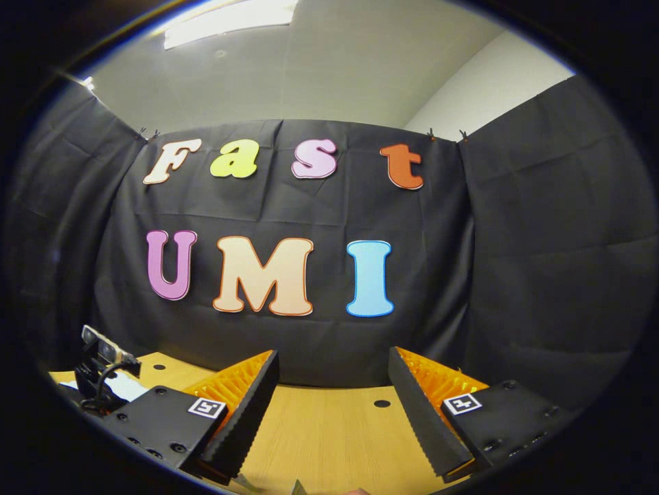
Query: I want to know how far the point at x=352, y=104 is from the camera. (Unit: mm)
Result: Estimated at 1836 millimetres.
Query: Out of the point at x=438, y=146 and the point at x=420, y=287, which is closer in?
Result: The point at x=420, y=287 is nearer.
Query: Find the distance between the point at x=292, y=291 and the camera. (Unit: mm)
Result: Around 749 millimetres.
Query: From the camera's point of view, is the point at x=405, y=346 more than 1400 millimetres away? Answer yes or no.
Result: no
